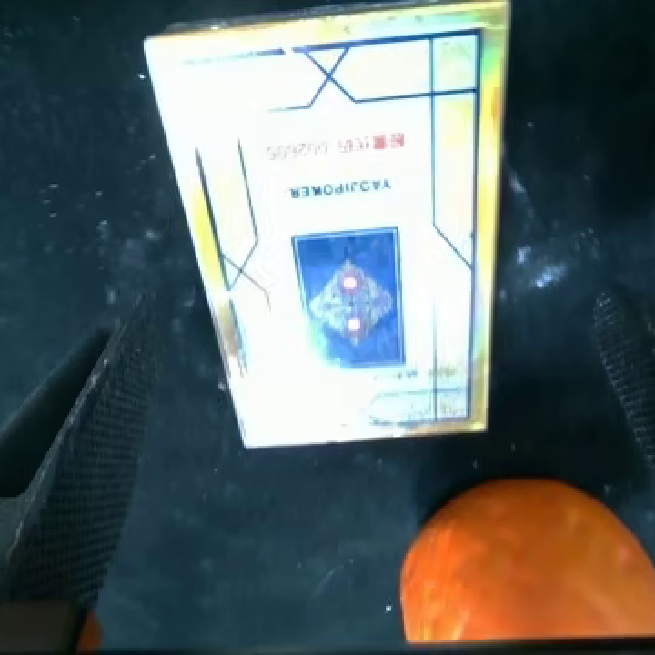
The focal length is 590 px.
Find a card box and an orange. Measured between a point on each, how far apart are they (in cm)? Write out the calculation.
Card box: pixel (339, 246), depth: about 11.6 cm
Orange: pixel (537, 568), depth: about 13.6 cm
Gap across the image: about 8.6 cm
Depth gap = 13.6 - 11.6 = 2.0 cm
Distance = sqrt(gap across the image^2 + depth gap^2) = sqrt(8.6^2 + 2.0^2) = 8.8 cm
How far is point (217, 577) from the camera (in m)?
0.205
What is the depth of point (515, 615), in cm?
13.1
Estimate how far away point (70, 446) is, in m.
0.082
